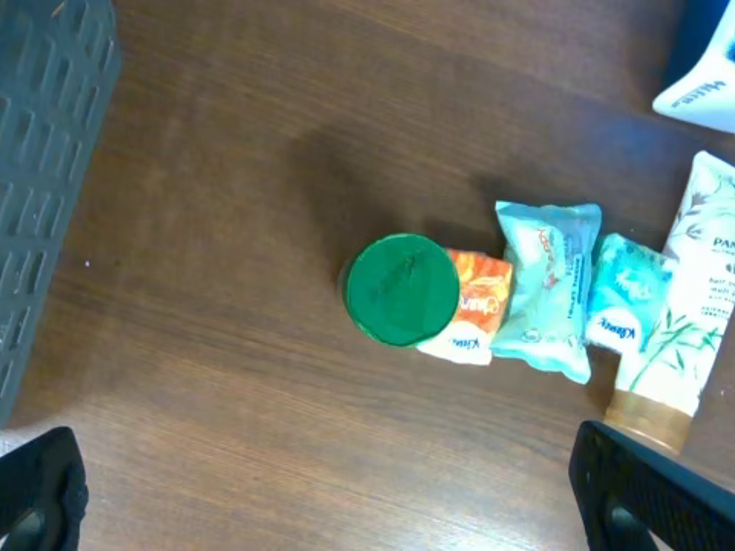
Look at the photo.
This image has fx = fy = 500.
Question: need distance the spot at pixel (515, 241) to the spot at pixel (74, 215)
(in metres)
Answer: Approximately 0.317 metres.

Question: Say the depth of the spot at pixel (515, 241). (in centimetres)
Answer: The depth is 35.3 centimetres.

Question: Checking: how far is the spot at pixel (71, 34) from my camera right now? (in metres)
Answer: The spot at pixel (71, 34) sits about 0.256 metres away.

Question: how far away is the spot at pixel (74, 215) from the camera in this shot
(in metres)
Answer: About 0.347 metres from the camera.

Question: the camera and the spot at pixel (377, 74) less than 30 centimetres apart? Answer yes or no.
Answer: No

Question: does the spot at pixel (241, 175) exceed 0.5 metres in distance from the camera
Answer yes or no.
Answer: No

